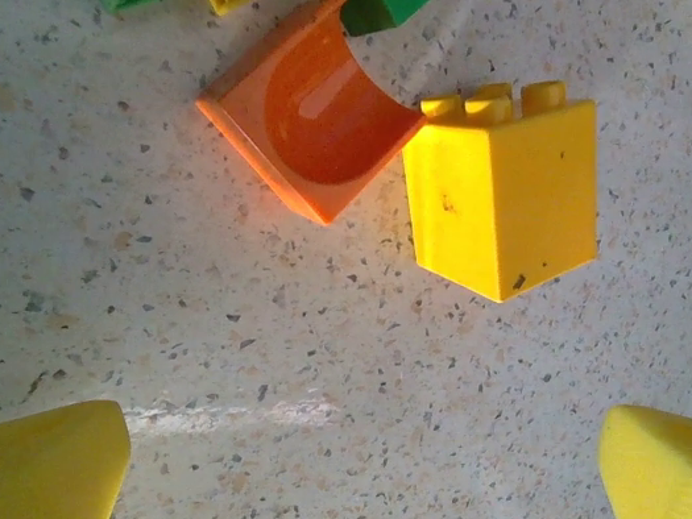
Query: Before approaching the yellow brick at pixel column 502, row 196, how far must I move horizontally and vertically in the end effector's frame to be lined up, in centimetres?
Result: right 2.9 cm, up 3.3 cm
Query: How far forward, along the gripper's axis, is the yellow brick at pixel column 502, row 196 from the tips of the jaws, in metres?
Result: 0.031 m
